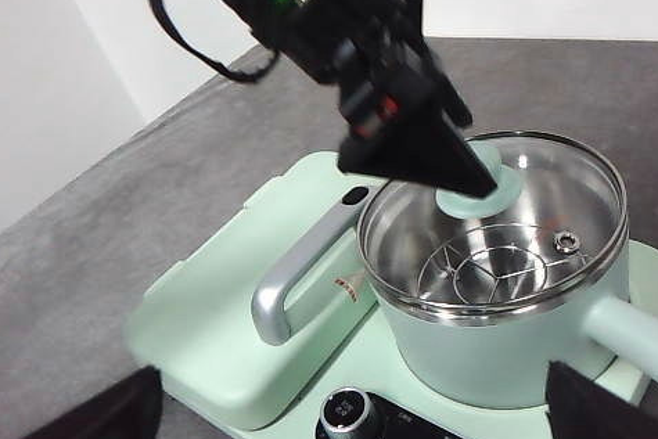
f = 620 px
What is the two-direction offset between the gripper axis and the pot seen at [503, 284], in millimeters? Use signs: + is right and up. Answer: [+83, -80]
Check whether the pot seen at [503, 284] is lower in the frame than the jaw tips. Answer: no
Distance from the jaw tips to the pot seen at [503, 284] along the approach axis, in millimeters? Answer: 211
